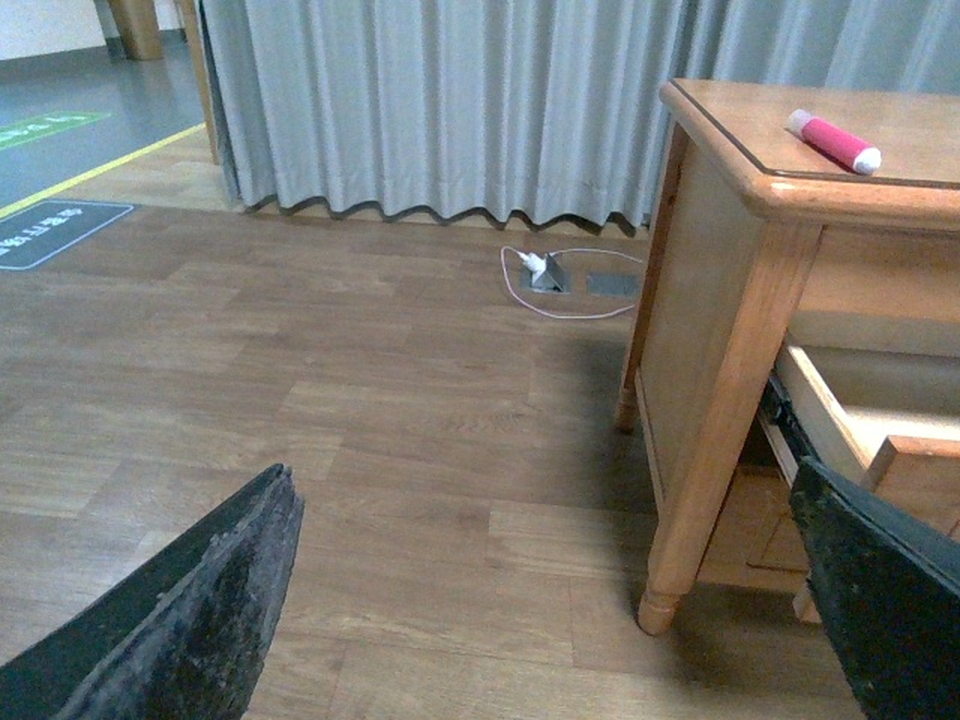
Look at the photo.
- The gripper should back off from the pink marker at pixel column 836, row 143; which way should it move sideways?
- Left.
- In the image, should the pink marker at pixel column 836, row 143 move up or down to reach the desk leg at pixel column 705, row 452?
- Down.
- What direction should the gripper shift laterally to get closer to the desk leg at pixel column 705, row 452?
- Right.
